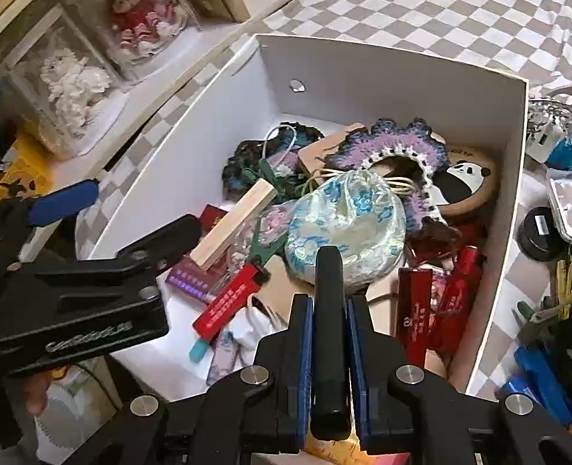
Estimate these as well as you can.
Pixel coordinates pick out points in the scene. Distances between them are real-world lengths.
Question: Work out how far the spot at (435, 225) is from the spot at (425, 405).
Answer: around 19.7 centimetres

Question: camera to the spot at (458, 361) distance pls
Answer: around 19.0 centimetres

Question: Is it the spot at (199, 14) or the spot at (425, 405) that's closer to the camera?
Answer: the spot at (425, 405)

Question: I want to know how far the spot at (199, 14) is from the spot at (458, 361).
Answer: around 63.6 centimetres

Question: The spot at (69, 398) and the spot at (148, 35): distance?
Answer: around 71.8 centimetres

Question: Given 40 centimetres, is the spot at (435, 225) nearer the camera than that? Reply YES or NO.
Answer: YES

